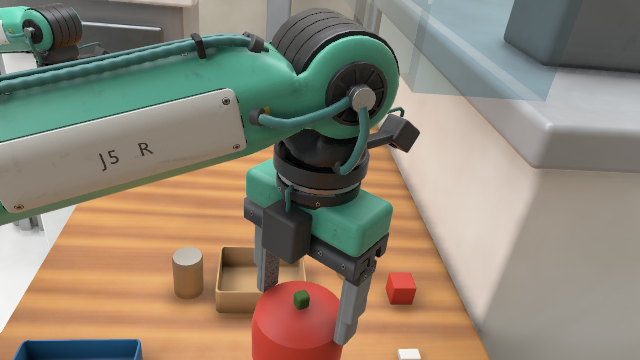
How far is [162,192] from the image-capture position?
127.8 centimetres

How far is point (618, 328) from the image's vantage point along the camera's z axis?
41.04 inches

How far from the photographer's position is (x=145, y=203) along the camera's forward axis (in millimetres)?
1227

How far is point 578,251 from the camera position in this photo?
0.905 meters

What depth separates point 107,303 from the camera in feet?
3.053

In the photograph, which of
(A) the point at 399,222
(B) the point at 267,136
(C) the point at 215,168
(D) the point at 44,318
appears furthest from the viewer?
(C) the point at 215,168

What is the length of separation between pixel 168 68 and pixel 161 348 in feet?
2.410

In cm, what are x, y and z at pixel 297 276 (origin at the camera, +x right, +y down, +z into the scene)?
(-5.0, 21.5, 104.9)

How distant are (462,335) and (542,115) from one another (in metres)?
0.480

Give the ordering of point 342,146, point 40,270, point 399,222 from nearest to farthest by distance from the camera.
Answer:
point 342,146 < point 40,270 < point 399,222

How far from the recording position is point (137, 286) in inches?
38.48

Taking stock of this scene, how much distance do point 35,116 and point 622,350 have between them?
1.271 metres

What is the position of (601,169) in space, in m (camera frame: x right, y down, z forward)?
(0.446, -0.017, 0.746)

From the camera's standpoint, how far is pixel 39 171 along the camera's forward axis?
237 millimetres

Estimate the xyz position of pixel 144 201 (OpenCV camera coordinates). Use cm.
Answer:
(-46.1, 5.6, 123.4)

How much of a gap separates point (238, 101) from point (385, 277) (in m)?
0.889

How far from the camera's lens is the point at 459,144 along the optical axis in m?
1.104

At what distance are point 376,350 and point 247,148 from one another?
0.727 m

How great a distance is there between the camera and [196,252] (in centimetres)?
95.3

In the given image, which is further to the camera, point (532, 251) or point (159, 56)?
point (532, 251)

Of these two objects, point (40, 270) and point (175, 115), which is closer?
point (175, 115)

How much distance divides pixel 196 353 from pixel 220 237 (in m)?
0.337

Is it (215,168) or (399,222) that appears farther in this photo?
(215,168)
